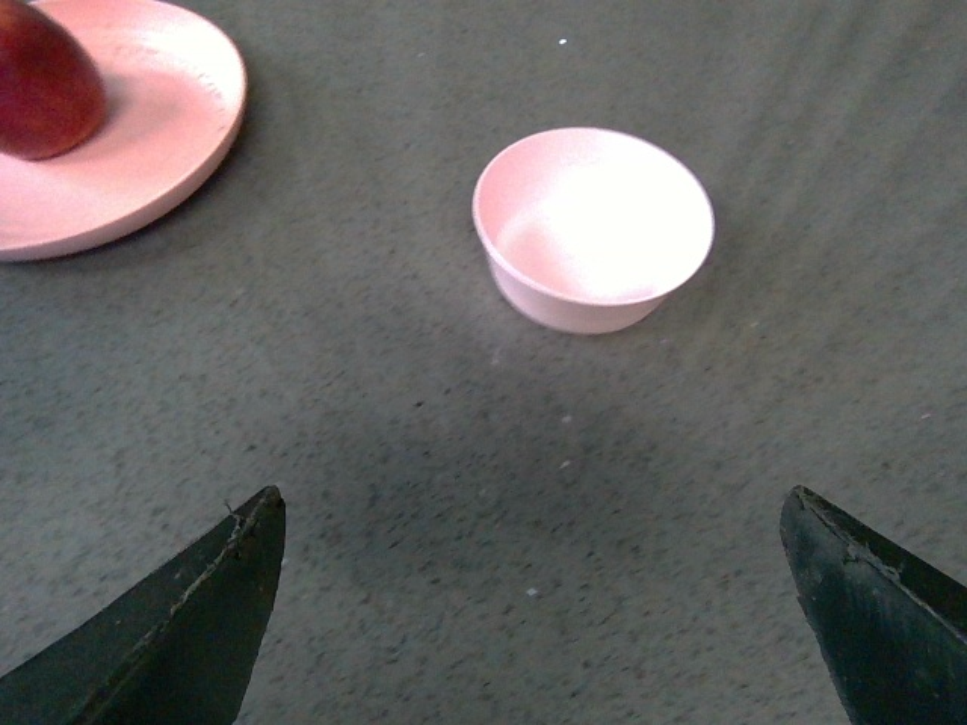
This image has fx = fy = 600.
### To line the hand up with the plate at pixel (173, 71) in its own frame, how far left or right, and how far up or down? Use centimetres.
left 22.3 centimetres, up 4.2 centimetres

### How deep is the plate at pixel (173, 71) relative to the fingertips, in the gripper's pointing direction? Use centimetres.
38.1 centimetres

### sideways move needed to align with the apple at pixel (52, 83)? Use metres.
left 0.253 metres

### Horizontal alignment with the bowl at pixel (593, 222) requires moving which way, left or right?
right

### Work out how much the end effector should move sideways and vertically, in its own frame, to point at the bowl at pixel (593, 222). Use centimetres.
right 5.5 centimetres, down 3.3 centimetres

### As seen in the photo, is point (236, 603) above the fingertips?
no

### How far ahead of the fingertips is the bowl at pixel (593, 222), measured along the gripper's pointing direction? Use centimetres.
27.5 centimetres

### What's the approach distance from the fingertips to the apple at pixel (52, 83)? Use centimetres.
29.5 centimetres

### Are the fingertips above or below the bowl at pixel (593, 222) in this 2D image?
below

